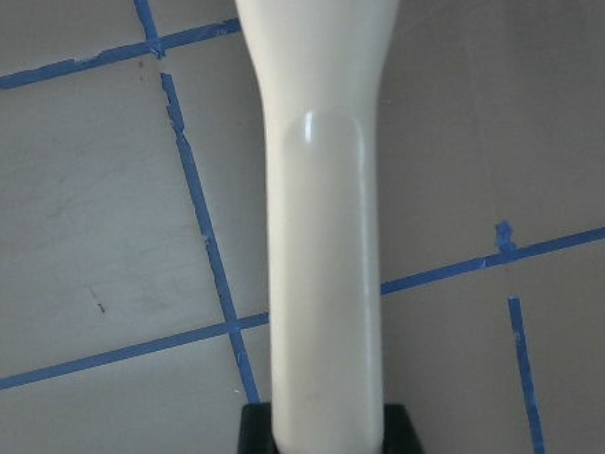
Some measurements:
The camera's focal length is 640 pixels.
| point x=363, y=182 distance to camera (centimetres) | 13.9 |
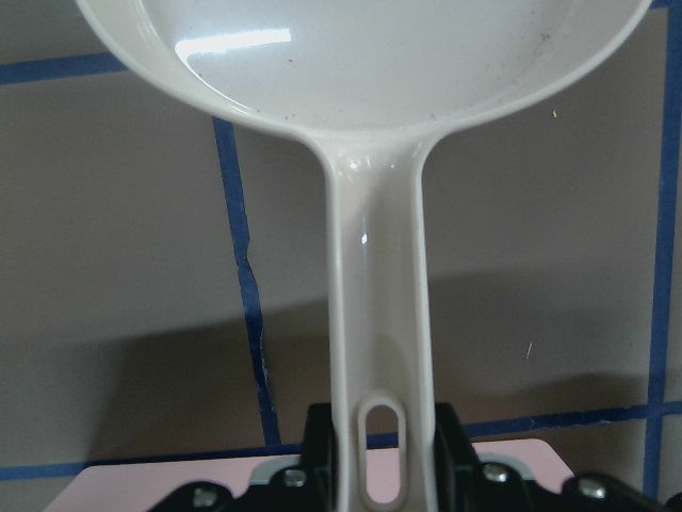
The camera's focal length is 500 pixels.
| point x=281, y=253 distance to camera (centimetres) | 27.4 |
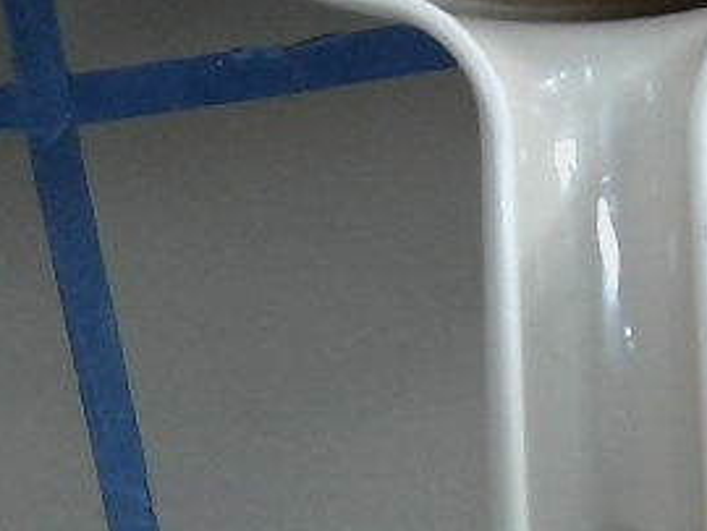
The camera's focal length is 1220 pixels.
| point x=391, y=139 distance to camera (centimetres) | 24.0 |
